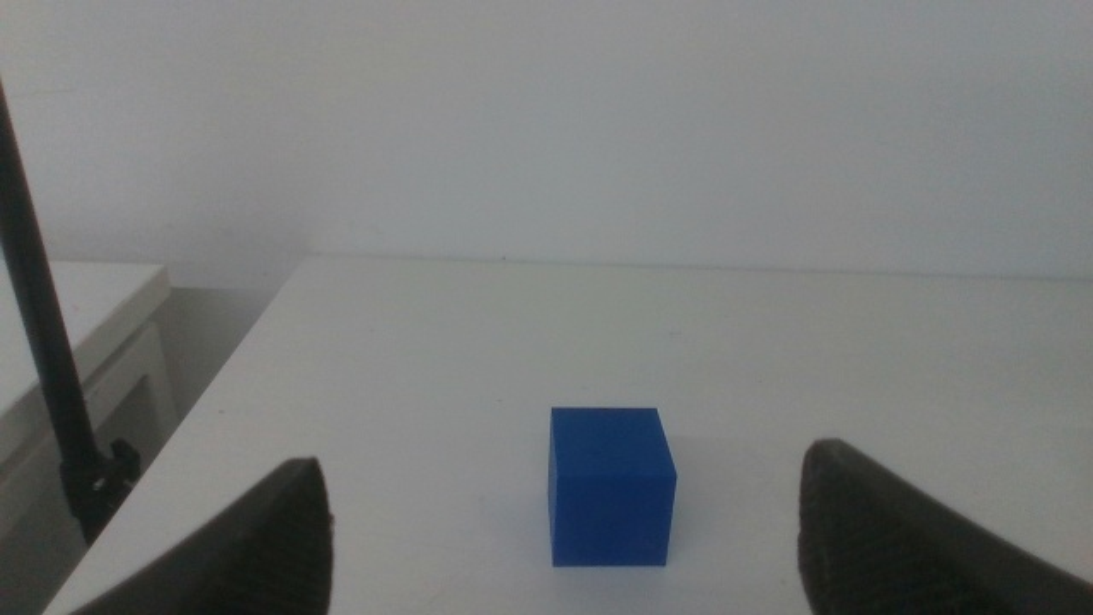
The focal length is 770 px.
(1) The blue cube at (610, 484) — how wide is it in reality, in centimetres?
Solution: Roughly 5.2 cm.
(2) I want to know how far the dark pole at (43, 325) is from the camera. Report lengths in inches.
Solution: Approximately 17.3 in.
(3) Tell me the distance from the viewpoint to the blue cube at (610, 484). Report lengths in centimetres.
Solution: Depth: 32.0 cm.
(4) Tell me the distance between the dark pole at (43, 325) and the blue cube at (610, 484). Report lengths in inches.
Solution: Close to 13.4 in.
